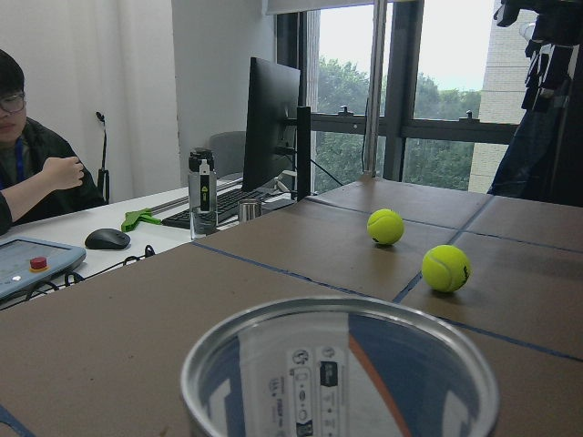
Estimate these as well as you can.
Operator: depth of the surface at [149, 116]
Use mm. Spell it out.
Robot: Two thousand three hundred ninety-two millimetres
Operator: What's the range from the camera to the surface at [526, 340], in mm? Spell it out.
Robot: Four hundred ninety-seven millimetres
Operator: Which of these two is further from the camera: the surface at [73, 425], the surface at [146, 356]?
Robot: The surface at [146, 356]
Operator: In terms of distance to the camera, which is greater: the surface at [5, 371] or the surface at [420, 122]?
Robot: The surface at [420, 122]
Operator: How far back from the lens is the surface at [575, 417], in mm? Spell it out.
Robot: Three hundred seventy-nine millimetres
Operator: How far from the surface at [149, 116] is the surface at [420, 122], in mm? Spell it out.
Robot: One thousand six hundred forty millimetres
Operator: In three-dimensional space, how far apart are the surface at [5, 371] and the surface at [575, 417], in mm? Spell it out.
Robot: Five hundred forty-five millimetres
